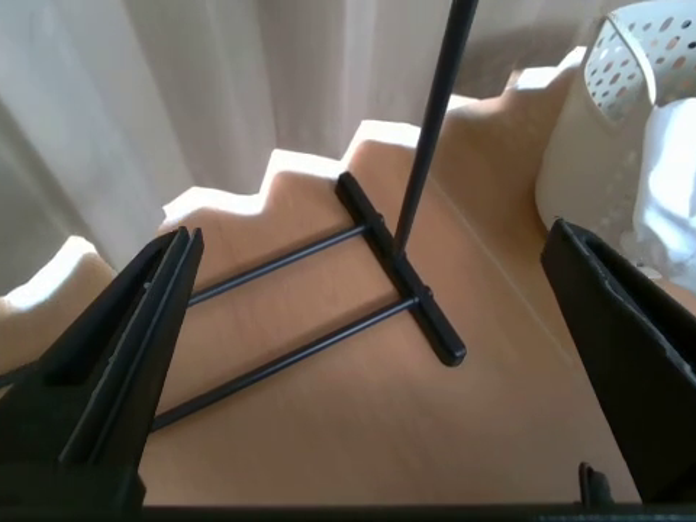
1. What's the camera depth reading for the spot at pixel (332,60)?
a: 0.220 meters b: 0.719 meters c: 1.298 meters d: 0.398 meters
b
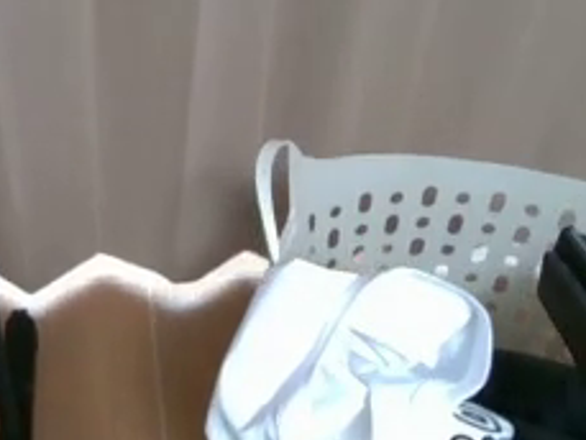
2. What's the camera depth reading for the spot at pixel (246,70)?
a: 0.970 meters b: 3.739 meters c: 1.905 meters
a
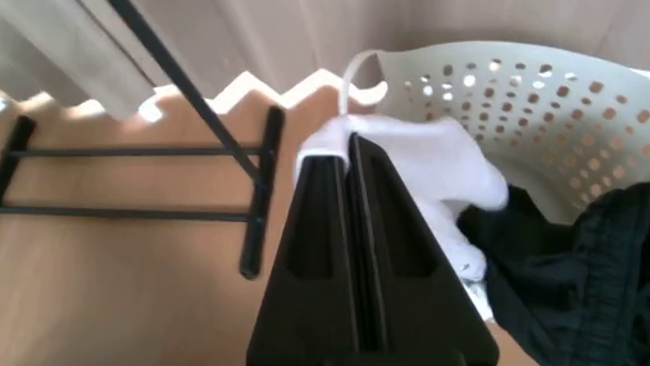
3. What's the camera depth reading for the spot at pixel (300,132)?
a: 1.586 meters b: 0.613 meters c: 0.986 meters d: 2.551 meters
c
